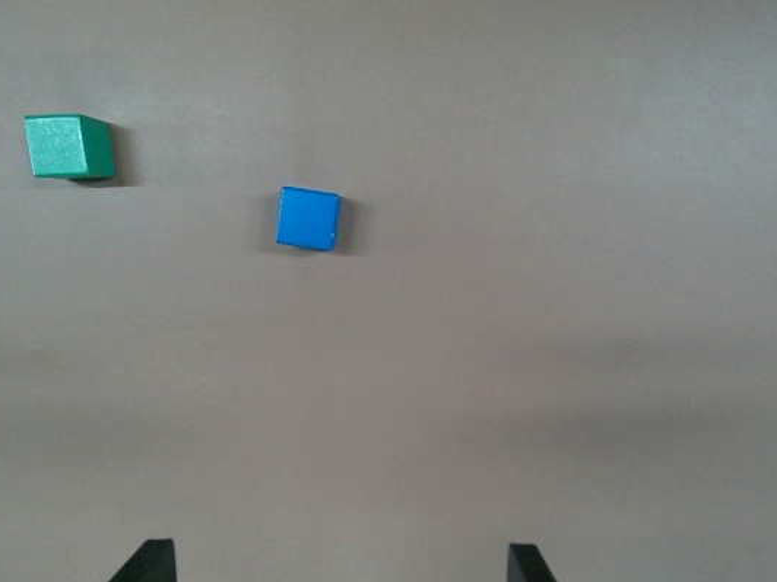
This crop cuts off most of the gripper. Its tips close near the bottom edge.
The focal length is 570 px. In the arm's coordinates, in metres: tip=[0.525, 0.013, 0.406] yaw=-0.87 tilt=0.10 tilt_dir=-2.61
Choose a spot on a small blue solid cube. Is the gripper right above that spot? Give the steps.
Small blue solid cube: at (308, 218)
Spot straight below the gripper: (377, 323)
Offset right in the picture ~ -0.058 m
Offset up in the picture ~ 0.102 m
Picture right, in the arm's axes = (cos(yaw), sin(yaw)) = (cos(-0.87), sin(-0.87)) = (0.645, -0.764)
Picture up, in the arm's axes = (-sin(yaw), cos(yaw)) = (0.764, 0.645)
Move = offset right * picture right + offset up * picture up = -0.058 * (0.645, -0.764) + 0.102 * (0.764, 0.645) = (0.041, 0.110) m
Goal = tip + move = (0.525, 0.013) + (0.041, 0.110) = (0.566, 0.123) m
Distance to move = sqrt(0.041**2 + 0.110**2) = 0.117 m
Lined up (within 0.02 m)? 0.117 >= 0.02, so no
